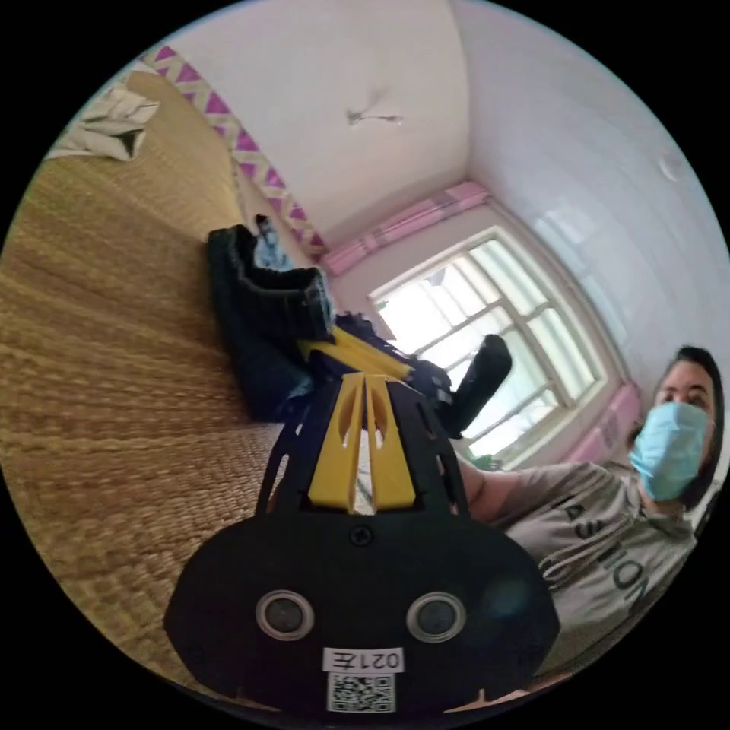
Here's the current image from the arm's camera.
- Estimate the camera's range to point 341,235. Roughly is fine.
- 263 centimeters
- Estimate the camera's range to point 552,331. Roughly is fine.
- 223 centimeters
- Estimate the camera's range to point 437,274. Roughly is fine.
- 274 centimeters
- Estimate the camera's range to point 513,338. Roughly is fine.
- 241 centimeters
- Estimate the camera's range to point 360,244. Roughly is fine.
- 251 centimeters
